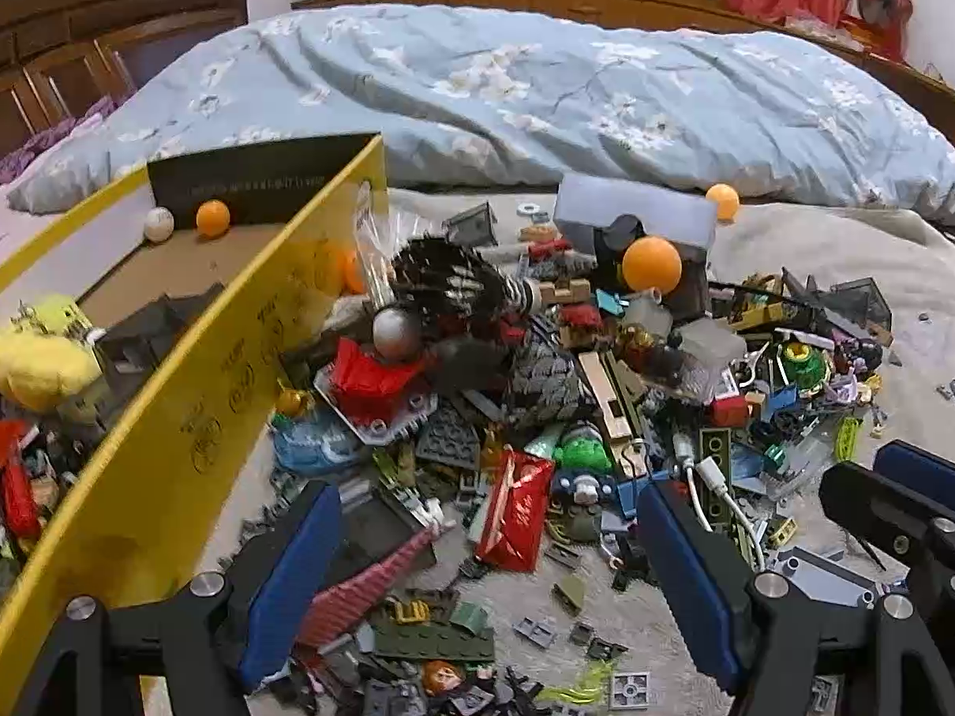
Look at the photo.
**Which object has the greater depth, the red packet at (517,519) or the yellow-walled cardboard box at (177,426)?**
the red packet

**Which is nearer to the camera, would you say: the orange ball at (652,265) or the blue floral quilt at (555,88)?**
the orange ball

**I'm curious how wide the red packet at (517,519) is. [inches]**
roughly 1.1 in

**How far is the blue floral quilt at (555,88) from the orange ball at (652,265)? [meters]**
roughly 0.404 m

